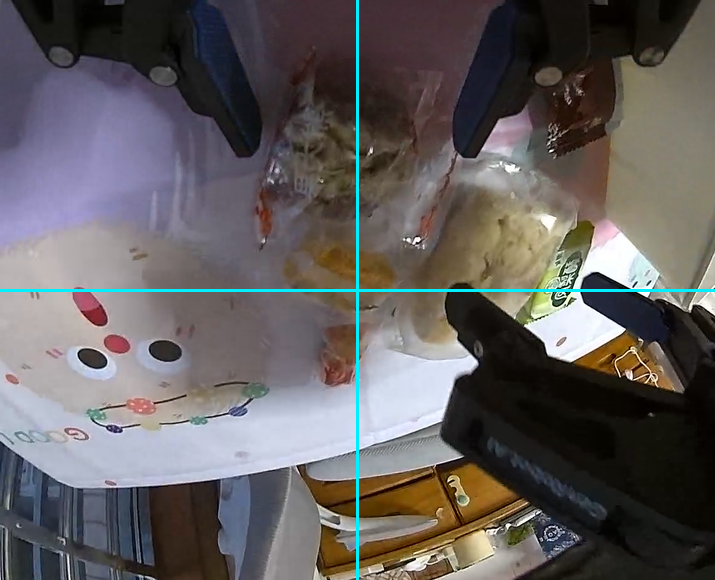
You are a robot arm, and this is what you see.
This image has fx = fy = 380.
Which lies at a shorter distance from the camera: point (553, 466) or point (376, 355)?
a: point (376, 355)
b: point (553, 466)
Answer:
b
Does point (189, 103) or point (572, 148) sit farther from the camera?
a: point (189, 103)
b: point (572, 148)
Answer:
b
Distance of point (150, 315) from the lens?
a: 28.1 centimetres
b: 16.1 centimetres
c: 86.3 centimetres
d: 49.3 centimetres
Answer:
b
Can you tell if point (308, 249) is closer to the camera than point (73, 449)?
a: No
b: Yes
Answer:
b
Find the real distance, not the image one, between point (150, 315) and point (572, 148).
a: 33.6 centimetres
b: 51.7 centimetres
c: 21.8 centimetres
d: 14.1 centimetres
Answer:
c
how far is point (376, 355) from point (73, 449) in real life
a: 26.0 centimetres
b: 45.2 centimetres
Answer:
a
